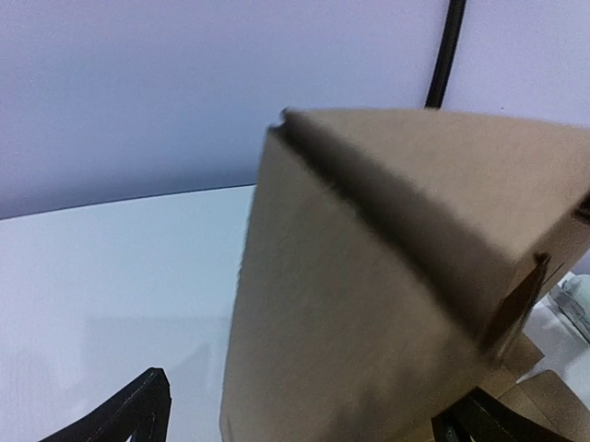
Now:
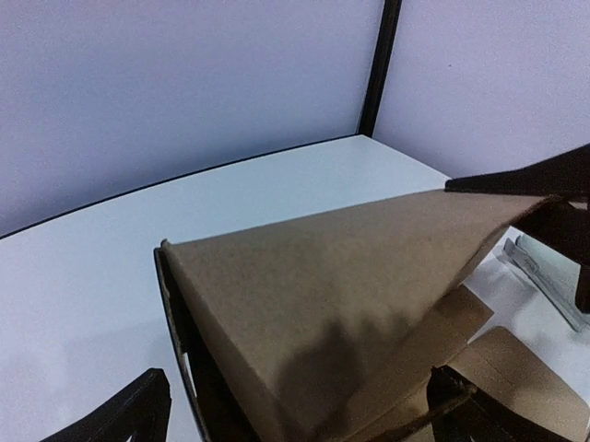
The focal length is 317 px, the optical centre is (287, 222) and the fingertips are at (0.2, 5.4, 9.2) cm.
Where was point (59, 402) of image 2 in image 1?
[68, 402]
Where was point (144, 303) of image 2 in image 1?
[180, 298]
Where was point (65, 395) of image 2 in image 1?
[77, 393]
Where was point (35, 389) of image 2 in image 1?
[41, 389]
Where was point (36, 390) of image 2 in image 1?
[42, 391]
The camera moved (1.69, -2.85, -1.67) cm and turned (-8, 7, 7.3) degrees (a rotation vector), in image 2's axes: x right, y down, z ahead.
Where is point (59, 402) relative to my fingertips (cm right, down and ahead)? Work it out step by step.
Same point in image 1: (68, 402)
Lens distortion: too large to triangulate
Depth by eye: about 17.6 cm
Right of the camera: about -18.0 cm
Down from the camera: about 14.3 cm
Offset = (right, down, depth) - fingertips = (-18.0, 14.3, 17.6) - (0.2, 5.4, 9.2) = (-18.2, 8.9, 8.4) cm
Is that point where the fingertips would close? no
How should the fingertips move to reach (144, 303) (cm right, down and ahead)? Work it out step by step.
Same point in image 1: (180, 298)
Lens distortion: too large to triangulate
Depth by eye: about 27.5 cm
Right of the camera: about -13.6 cm
Down from the camera: about 7.8 cm
Offset = (right, down, depth) - fingertips = (-13.6, 7.8, 27.5) - (0.2, 5.4, 9.2) = (-13.8, 2.4, 18.3) cm
Is that point where the fingertips would close? no
